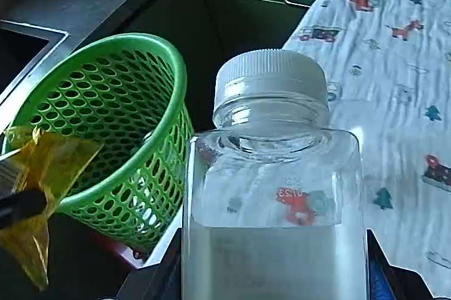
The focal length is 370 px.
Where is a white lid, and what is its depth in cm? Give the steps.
Location: (260, 72)
Opposite edges: (216, 80), (325, 78)
Size in the image = sqrt((325 - 216)^2 + (80 - 78)^2) = 109 px
Real size ≈ 3.5 cm
Depth = focal length * real size / size in the image = 370 * 3.5 / 109 = 11.9 cm
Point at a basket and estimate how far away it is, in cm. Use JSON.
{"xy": [116, 91], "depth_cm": 53.1}
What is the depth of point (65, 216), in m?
0.594
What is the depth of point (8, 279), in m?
0.506
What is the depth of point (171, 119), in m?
0.359
